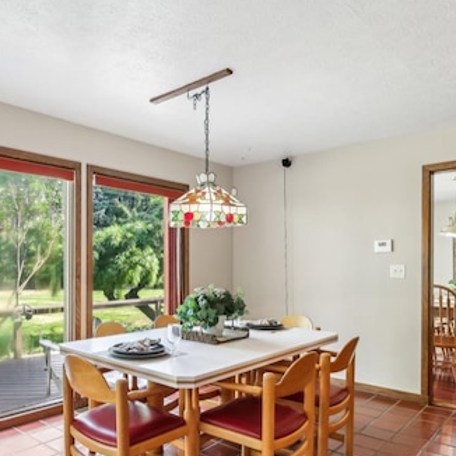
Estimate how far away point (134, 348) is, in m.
2.336
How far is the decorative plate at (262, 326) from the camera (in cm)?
321.9
